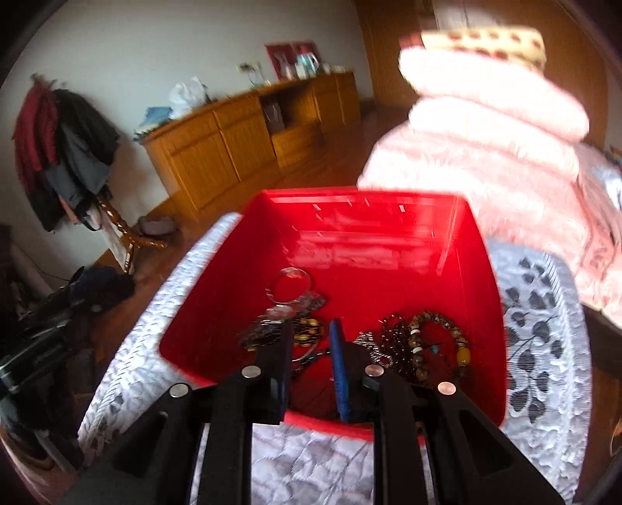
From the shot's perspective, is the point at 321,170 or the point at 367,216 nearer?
the point at 367,216

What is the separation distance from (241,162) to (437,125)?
1330 millimetres

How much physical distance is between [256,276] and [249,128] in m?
1.57

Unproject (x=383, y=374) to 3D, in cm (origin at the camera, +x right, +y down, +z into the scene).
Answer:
(2.6, 3.9, 7.5)

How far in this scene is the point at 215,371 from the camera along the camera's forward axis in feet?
0.65

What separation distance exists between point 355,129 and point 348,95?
1.396 feet

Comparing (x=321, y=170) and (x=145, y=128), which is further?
(x=321, y=170)

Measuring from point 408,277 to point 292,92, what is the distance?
7.317ft

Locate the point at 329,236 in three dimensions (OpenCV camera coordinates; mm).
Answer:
(24, -36, 308)

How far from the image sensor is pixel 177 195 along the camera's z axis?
146.1cm

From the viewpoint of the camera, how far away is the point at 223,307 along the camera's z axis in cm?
23.5

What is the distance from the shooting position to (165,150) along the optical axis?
1.10 m

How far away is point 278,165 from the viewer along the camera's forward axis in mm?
1793

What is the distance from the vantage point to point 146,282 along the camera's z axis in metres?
1.19

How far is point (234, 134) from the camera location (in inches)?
54.79

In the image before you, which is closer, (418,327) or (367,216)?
(418,327)

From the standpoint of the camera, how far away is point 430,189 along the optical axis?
1.812 feet

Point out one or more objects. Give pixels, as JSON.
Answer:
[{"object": "multicoloured bead bracelet", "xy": [435, 342]}, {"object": "dark red beaded strand", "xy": [393, 334]}]
